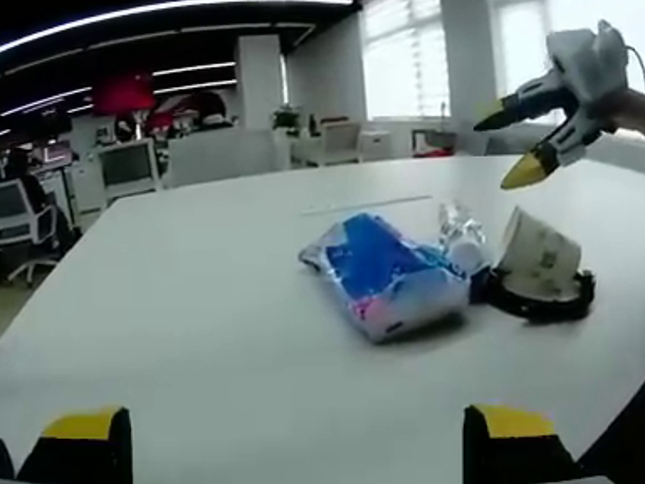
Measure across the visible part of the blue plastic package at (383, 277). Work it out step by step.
True size ≈ 8.5 cm
Edges: (345, 310), (422, 245)
Apparent size = √((422 - 345)² + (310 - 245)²) = 101 px
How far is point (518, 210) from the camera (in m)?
0.312
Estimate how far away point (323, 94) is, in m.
5.857
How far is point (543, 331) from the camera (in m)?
0.251
